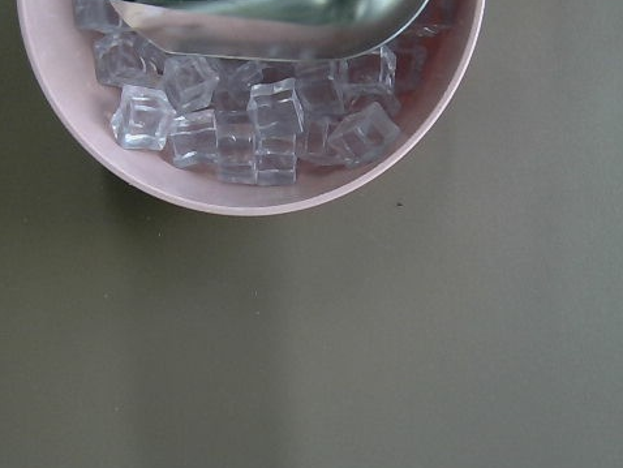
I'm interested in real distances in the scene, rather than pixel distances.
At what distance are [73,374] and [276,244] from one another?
146mm

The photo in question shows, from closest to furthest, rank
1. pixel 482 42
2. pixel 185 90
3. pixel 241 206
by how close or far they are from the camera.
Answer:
pixel 241 206
pixel 185 90
pixel 482 42

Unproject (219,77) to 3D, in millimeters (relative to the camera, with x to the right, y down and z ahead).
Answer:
(-44, -75, 292)

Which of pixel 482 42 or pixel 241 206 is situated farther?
pixel 482 42

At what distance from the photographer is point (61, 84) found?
27.1 cm

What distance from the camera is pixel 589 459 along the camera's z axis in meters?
0.34

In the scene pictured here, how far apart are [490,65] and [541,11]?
0.133 ft

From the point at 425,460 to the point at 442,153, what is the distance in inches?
7.04

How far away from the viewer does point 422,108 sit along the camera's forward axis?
0.27 meters

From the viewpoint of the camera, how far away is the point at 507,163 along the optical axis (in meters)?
0.34

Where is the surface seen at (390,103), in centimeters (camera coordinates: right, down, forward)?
(3.8, -6.2, 28.9)

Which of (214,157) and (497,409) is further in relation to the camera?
(497,409)

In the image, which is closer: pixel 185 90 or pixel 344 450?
pixel 185 90

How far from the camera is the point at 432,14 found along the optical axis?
279mm

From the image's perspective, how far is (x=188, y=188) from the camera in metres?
0.28

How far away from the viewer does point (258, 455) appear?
35.6 centimetres

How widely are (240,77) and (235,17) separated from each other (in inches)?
1.37

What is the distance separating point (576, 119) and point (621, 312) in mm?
112

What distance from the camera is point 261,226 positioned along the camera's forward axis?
0.35 metres

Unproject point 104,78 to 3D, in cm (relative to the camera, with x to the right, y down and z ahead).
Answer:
(-10.2, -7.6, 29.9)

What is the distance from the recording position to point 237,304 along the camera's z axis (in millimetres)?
354

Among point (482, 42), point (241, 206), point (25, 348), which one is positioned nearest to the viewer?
point (241, 206)

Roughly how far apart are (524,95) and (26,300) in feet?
1.03
